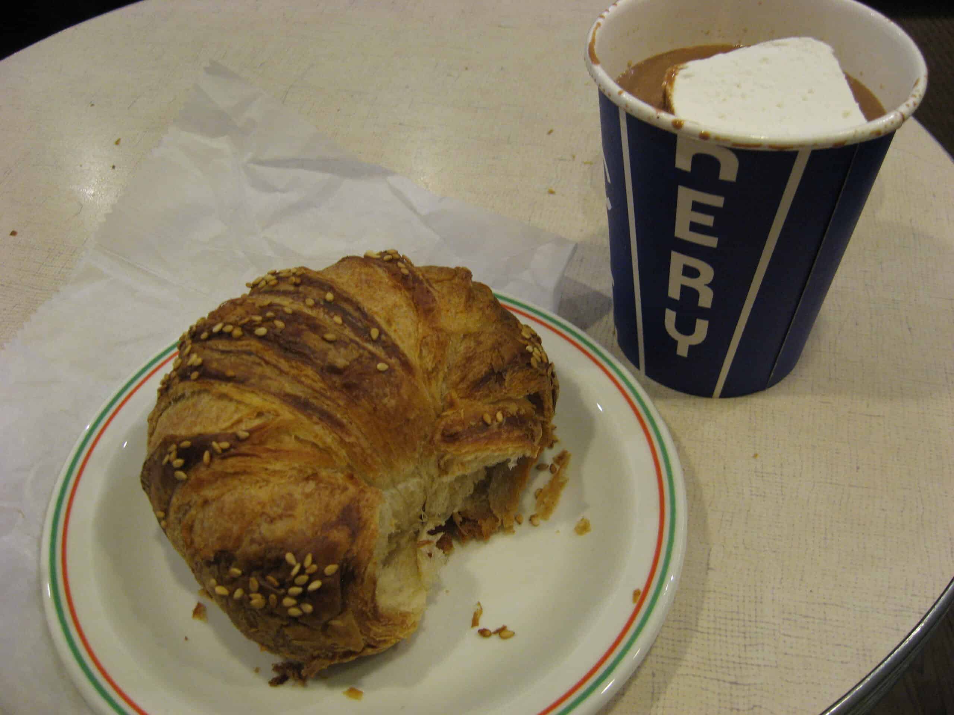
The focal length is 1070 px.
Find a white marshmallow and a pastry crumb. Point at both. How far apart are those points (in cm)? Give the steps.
White marshmallow: at (767, 91), depth ≈ 28.1 cm
Pastry crumb: at (552, 486), depth ≈ 32.1 cm
Difference across the image ≈ 12.1 cm
Depth difference = 32.1 − 28.1 = 4.0 cm
Straight-line distance = √(difference across the image² + depth difference²) = √(12.1² + 4.0²) = 12.7 cm
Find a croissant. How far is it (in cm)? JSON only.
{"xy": [343, 448], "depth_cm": 28.1}
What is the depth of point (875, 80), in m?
0.300
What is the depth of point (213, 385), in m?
0.287
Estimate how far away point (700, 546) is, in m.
0.308
